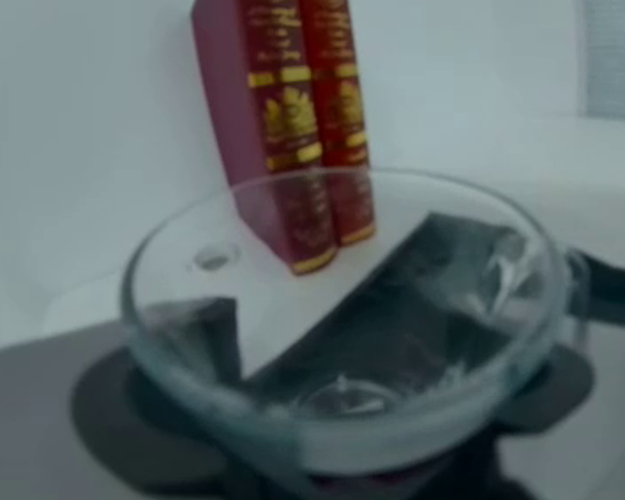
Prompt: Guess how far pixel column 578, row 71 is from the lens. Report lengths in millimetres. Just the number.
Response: 433

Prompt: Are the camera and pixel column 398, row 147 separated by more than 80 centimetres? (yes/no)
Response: no

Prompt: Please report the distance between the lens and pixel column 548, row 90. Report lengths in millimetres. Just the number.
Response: 535

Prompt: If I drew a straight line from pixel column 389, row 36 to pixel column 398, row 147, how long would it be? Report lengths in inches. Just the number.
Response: 8.6

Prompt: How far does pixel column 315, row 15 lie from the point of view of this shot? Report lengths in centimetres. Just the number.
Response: 14.7

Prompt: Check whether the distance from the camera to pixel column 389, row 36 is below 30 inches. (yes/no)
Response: yes

